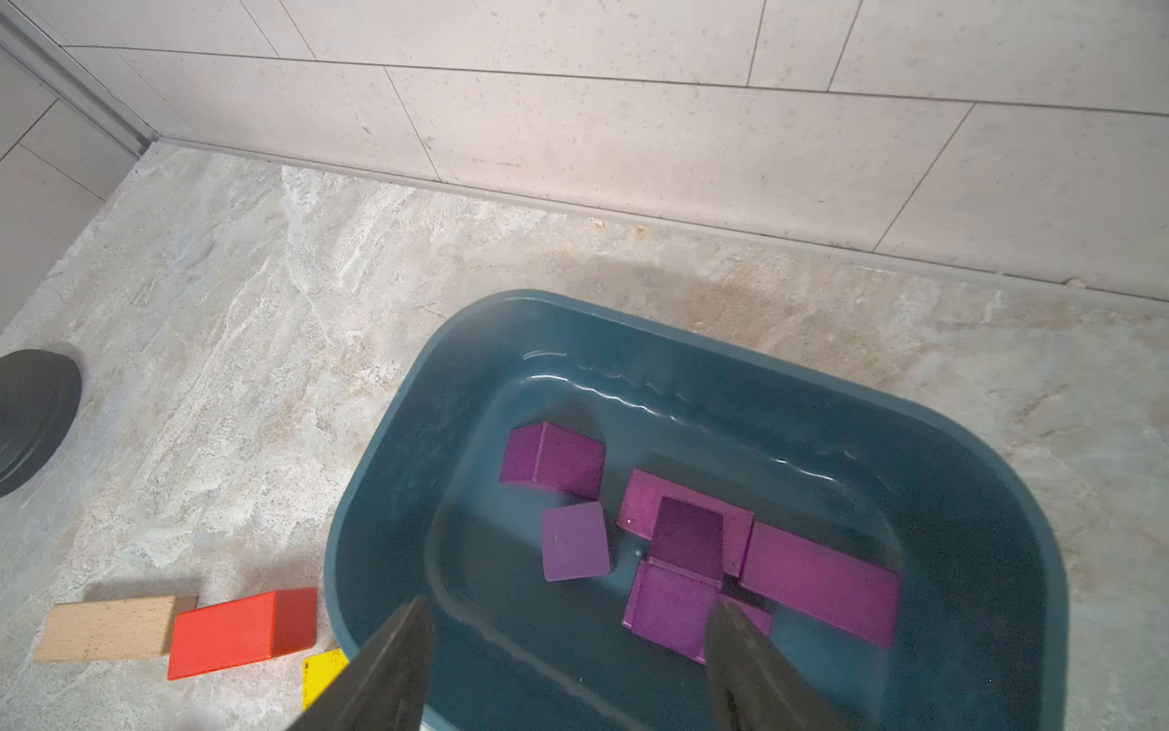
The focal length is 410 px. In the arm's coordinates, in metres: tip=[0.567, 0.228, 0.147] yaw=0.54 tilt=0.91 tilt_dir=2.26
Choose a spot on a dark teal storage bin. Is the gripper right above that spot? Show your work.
Dark teal storage bin: at (391, 507)
Spot straight below the gripper: (617, 600)
Gap right in the picture ≈ -0.109 m
Gap up in the picture ≈ 0.040 m
Picture right, in the arm's axes = (cos(yaw), sin(yaw)) = (cos(0.54), sin(0.54)) = (0.858, 0.514)
Picture up, in the arm's axes = (-sin(yaw), cos(yaw)) = (-0.514, 0.858)
Move = gap right * picture right + gap up * picture up = -0.109 * (0.858, 0.514) + 0.040 * (-0.514, 0.858) = (-0.114, -0.022) m
New position = tip + move = (0.567, 0.228) + (-0.114, -0.022) = (0.453, 0.206) m
Distance to move = sqrt((-0.114)^2 + (-0.022)^2) = 0.116 m
Lined up (within 0.02 m)? 0.116 >= 0.02, so no
